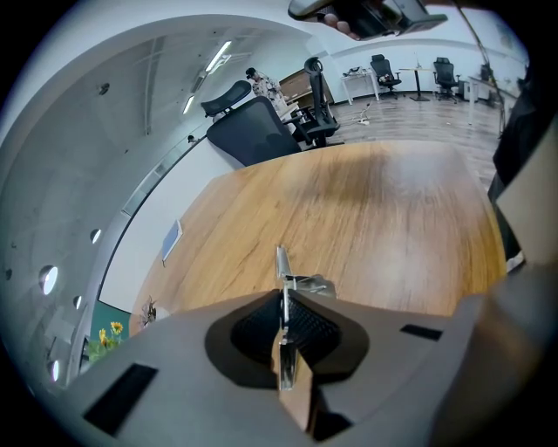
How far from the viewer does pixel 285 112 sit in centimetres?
134.2

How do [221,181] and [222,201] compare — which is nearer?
[222,201]

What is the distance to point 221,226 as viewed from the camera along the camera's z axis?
0.329 m

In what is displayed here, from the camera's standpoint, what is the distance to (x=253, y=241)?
0.236m

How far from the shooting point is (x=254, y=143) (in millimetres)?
775

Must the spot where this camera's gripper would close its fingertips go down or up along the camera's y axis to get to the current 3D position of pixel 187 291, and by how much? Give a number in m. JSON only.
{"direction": "down", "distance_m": 0.104}

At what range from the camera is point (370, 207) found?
158 millimetres

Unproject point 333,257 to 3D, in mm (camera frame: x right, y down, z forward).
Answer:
(66, 40, 150)

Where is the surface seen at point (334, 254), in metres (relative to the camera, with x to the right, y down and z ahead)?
(0.067, 0.037, 0.151)

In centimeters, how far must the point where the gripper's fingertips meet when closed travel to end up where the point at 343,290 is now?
6.4

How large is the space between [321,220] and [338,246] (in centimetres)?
5.0

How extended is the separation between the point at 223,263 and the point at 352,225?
23.5 cm

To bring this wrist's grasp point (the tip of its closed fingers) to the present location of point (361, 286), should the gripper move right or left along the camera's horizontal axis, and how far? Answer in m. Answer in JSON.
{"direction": "right", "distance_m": 0.077}

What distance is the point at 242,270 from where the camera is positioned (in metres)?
0.209

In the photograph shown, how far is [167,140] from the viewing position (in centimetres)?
356.8

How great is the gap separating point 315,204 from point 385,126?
2343 mm

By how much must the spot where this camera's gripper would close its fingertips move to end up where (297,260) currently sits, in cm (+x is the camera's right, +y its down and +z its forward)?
(1.7, -0.4, 6.2)

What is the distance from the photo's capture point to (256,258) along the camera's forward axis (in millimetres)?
209

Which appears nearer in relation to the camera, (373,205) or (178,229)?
(373,205)

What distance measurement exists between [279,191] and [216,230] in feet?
0.636

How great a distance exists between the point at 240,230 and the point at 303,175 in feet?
0.606

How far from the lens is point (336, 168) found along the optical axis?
0.236 metres

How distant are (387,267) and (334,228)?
8.2 cm

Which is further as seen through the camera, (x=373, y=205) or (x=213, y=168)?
(x=213, y=168)

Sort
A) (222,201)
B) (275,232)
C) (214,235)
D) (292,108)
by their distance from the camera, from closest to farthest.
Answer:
(275,232) → (214,235) → (222,201) → (292,108)

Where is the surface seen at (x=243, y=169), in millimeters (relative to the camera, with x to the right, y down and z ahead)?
(-146, -223, 506)

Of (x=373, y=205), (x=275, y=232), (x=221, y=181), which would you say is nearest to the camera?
(x=373, y=205)
